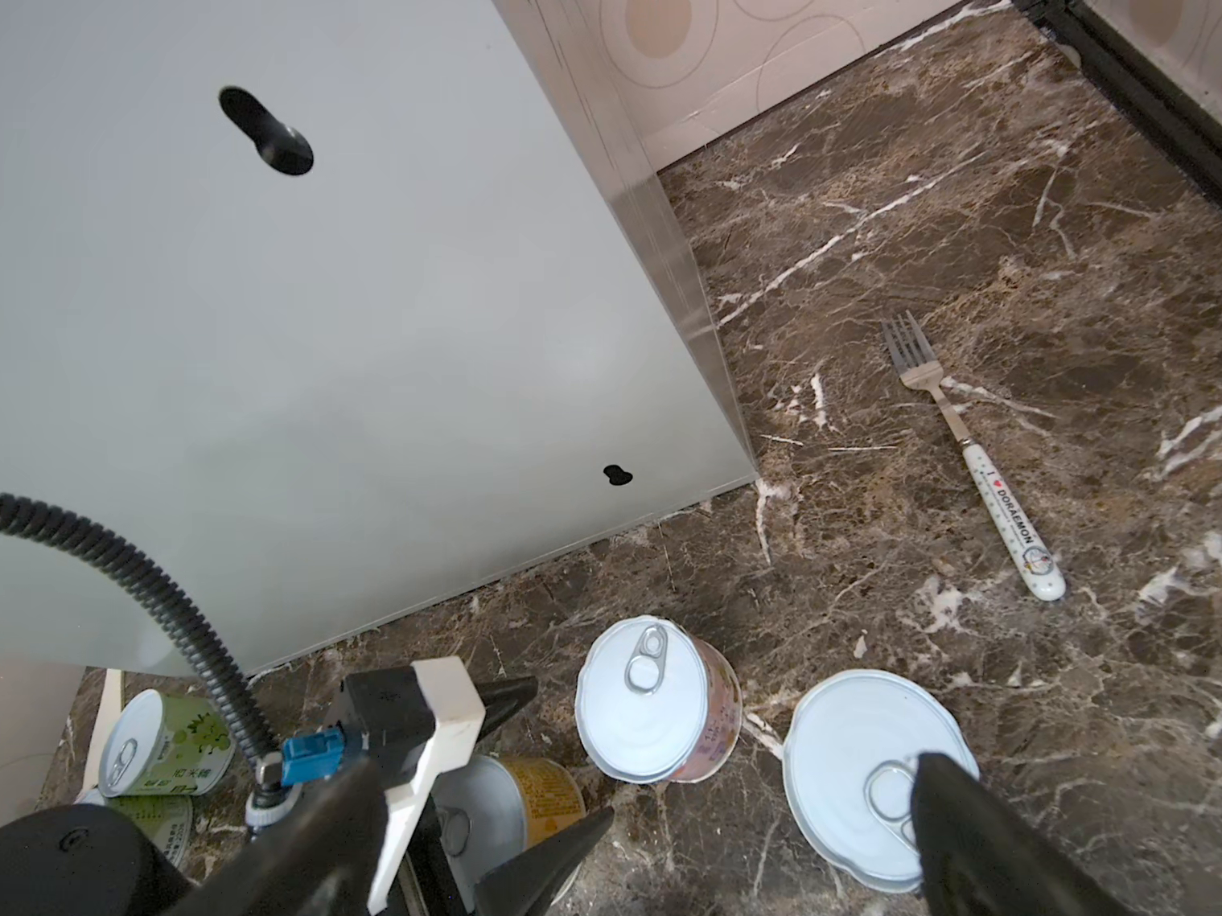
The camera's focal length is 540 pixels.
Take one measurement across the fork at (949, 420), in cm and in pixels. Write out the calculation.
Actual span ≈ 18.2 cm
Endpoints: (891, 320), (1053, 600)
Span in pixels = sqrt((1053 - 891)^2 + (600 - 320)^2) = 323 px
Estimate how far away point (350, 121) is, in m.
0.15
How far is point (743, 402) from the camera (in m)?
0.39
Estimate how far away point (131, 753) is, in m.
0.44
